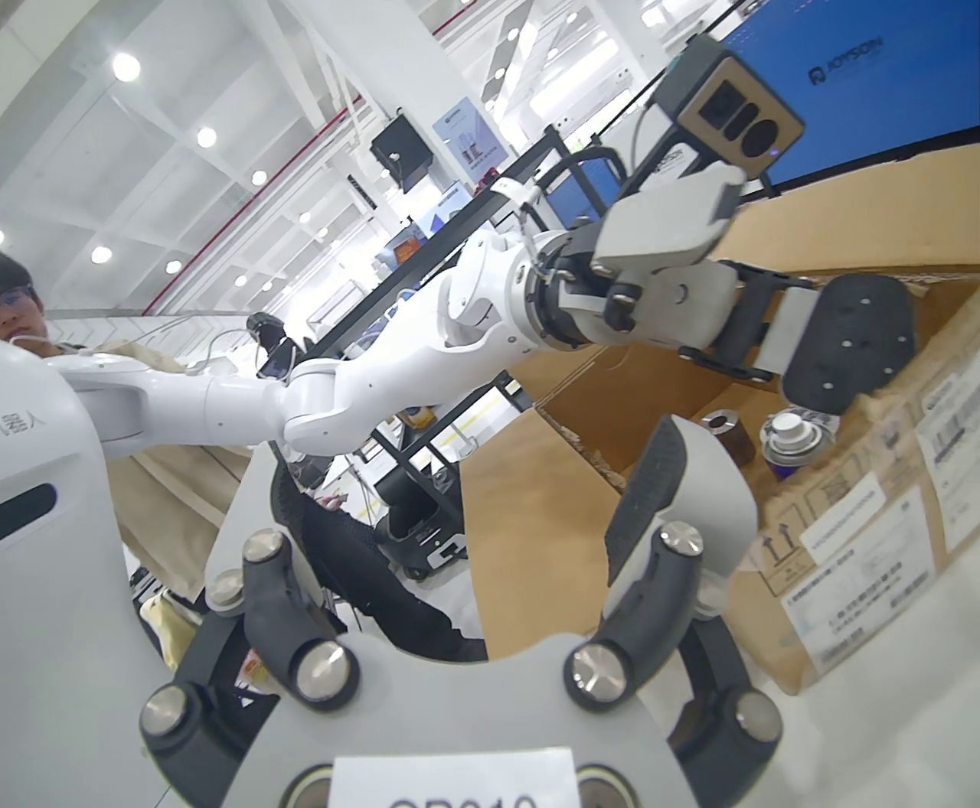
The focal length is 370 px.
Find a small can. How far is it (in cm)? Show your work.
Location: (794, 441)
Opposite edges: (764, 457), (814, 423)
Size in the image = sqrt((814 - 764)^2 + (457 - 423)^2) = 60 px
True size: about 3.8 cm
Depth = focal length * true size / size in the image = 370 * 3.8 / 60 = 23.4 cm
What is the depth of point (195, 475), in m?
0.763
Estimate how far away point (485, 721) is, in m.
0.055
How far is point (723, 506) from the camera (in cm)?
7.8
